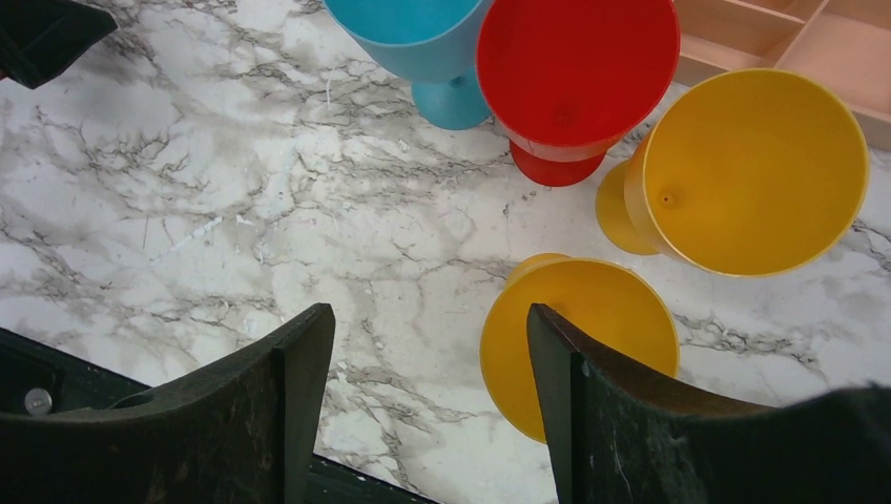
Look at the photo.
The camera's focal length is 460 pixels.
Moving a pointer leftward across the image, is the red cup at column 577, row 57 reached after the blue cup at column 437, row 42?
no
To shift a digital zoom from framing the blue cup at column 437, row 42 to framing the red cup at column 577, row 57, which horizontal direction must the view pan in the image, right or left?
right
